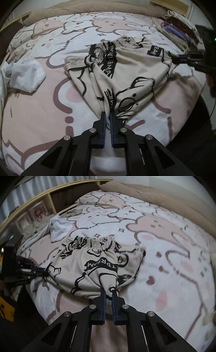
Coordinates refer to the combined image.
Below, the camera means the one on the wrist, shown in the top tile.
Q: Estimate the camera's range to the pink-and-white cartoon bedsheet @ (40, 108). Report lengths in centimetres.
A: 12.2
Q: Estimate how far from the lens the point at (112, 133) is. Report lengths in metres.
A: 0.078
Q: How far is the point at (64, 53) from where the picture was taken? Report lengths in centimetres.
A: 21.1
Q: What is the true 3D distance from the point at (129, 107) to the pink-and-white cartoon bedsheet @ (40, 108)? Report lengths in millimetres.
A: 165
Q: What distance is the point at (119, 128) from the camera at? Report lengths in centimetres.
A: 8.4
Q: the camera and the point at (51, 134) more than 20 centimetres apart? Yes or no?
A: No.
